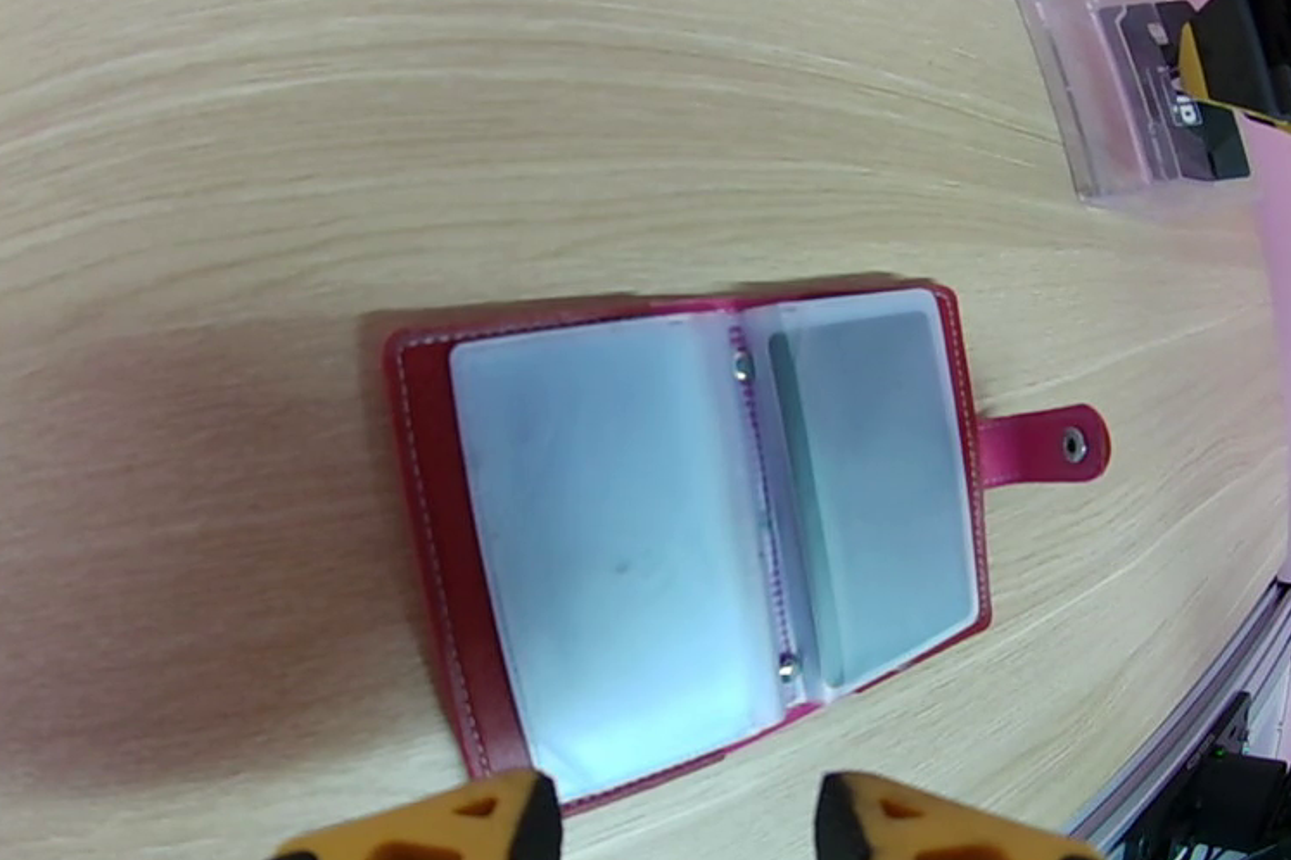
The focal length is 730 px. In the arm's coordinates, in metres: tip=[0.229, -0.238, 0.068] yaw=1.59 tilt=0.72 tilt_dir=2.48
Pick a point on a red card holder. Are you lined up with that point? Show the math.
Red card holder: at (766, 456)
Where the gripper would land if lowered straight down: (556, 703)
Error right in the picture: about 0.049 m
Error up in the picture: about 0.051 m
Picture right, in the arm's axes = (cos(yaw), sin(yaw)) = (cos(1.59), sin(1.59)) = (-0.019, 1.000)
Picture up, in the arm's axes = (-sin(yaw), cos(yaw)) = (-1.000, -0.019)
Move = error right * picture right + error up * picture up = 0.049 * (-0.019, 1.000) + 0.051 * (-1.000, -0.019) = (-0.052, 0.048) m
Target = tip + move = (0.229, -0.238) + (-0.052, 0.048) = (0.177, -0.190) m
Length of the move = sqrt((-0.052)^2 + 0.048^2) = 0.071 m
Lined up (within 0.02 m)? 0.071 >= 0.02, so no
